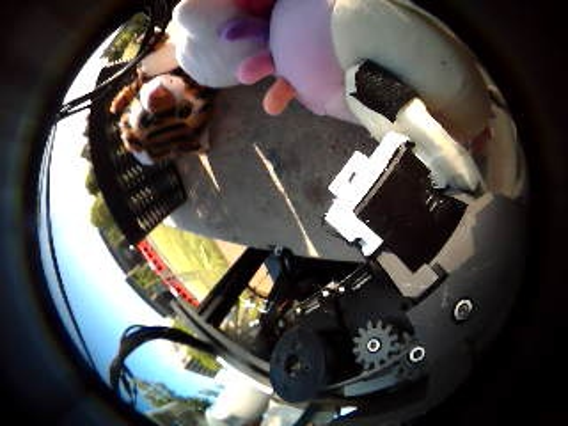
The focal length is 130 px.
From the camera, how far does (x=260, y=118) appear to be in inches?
4.21

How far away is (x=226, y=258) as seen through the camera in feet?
5.409

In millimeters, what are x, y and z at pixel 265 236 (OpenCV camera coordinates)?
(-26, 41, 200)

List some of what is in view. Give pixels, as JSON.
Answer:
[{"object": "black mesh container", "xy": [134, 192]}]

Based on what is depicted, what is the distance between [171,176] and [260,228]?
7.37 inches

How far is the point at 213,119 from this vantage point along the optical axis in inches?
4.91

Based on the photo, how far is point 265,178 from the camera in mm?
142

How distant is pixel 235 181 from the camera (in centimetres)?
16.2

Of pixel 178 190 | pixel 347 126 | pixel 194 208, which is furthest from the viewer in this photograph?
pixel 194 208

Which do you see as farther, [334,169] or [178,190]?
[178,190]

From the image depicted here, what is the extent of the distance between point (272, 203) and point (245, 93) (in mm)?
118

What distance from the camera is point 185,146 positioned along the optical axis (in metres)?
0.109

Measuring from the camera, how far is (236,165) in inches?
5.81

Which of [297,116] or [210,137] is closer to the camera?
[297,116]

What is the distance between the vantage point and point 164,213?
19.4cm

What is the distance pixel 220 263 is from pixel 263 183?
2094 millimetres

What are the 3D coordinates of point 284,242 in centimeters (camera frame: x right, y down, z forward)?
(0.3, 4.6, 18.7)
